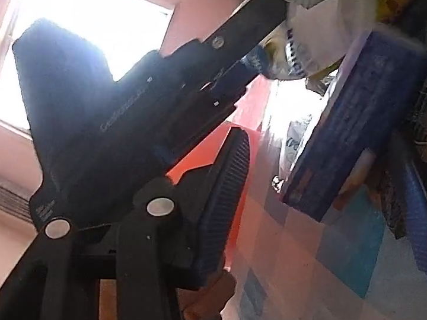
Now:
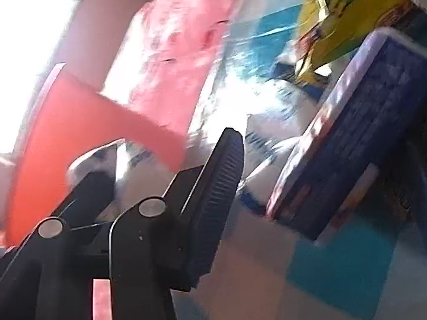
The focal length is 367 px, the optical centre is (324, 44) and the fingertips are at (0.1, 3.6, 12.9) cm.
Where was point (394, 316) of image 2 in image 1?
[379, 294]
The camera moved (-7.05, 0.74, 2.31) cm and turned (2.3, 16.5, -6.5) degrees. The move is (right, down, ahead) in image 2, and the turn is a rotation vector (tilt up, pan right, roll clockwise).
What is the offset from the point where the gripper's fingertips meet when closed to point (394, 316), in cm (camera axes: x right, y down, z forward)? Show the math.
Match in image 1: (379, 294)
Lens distortion: too large to triangulate
Depth ≈ 12.0 cm
Right of the camera ≈ 2.9 cm
Down from the camera ≈ 11.4 cm
From the fingertips = (right, down, depth) - fingertips = (2.9, 11.4, 12.0) - (0.1, 3.6, 12.9) = (2.8, 7.8, -0.9) cm
Between the fingers? no
